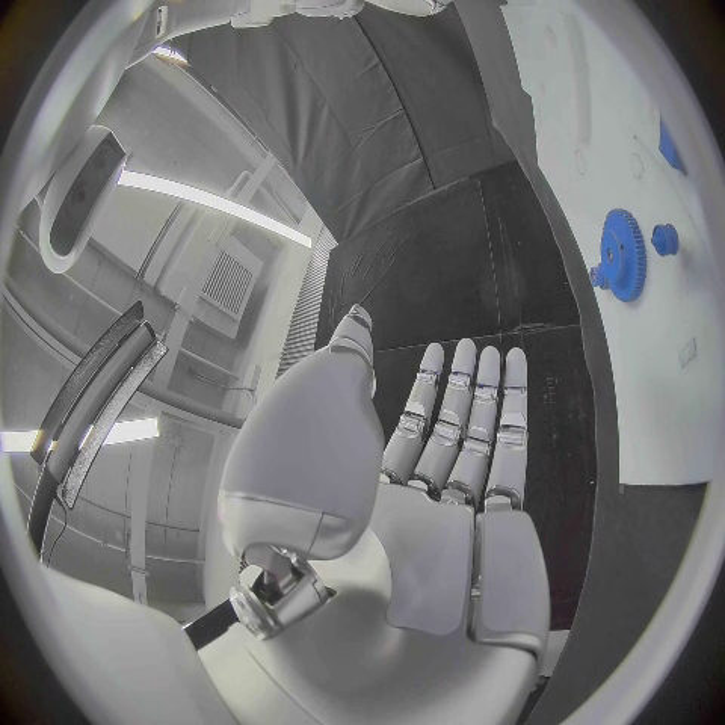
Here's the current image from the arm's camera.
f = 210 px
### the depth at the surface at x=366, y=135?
0.802 meters

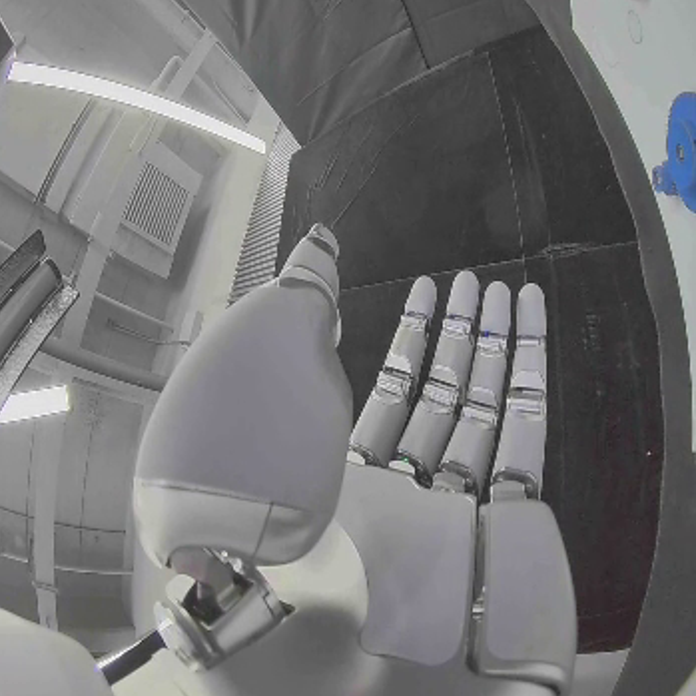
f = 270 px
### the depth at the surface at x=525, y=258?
0.597 meters

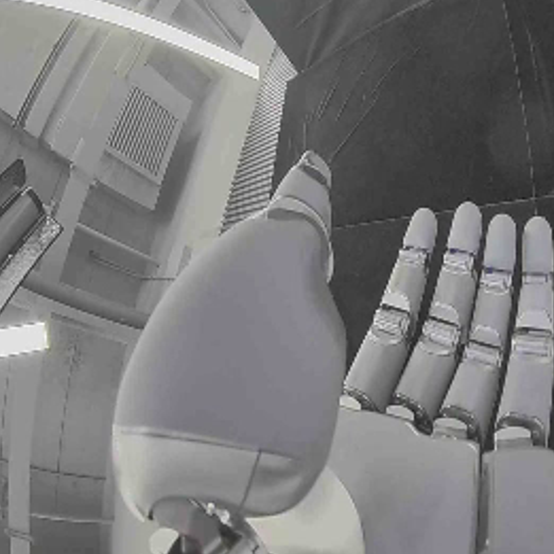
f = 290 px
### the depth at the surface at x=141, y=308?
1.959 meters

